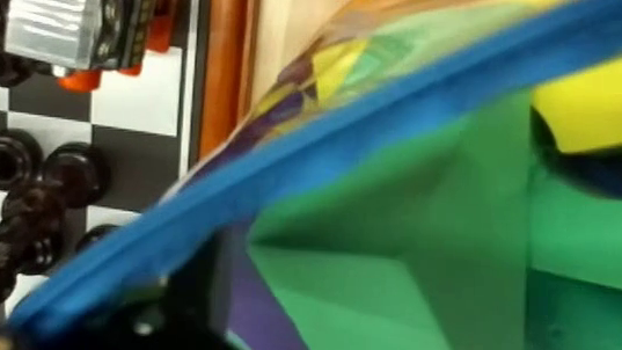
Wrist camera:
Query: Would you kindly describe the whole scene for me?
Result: A blue strip runs diagonally across the view, with angular green areas and patches of yellow and purple around it. On the left is a black-and-white checkered board with a brown edge and several glossy dark pieces on it. A grey and black object with orange parts is partly visible in the top left corner.
Query: Checking: how far is the green wedge-like block @ (375, 323) from my camera right now? Answer in mm. Digits only.
Result: 158
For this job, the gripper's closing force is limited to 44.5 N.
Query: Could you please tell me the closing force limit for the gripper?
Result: The gripper's closing force limit is 44.5 N.
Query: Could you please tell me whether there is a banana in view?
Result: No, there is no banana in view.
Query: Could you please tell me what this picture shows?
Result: It is a blurry close-up of a blue-edged item with green, yellow and purple shapes, next to a black-and-white checkered board holding dark pieces.
Query: Estimate the depth separation of the spot at (597, 234) relative to the spot at (447, 292). Answer in mm. Digits only.
Result: 27
Query: whats closer to the camera the spot at (570, 151) or the spot at (65, 197)
Result: spot at (570, 151)
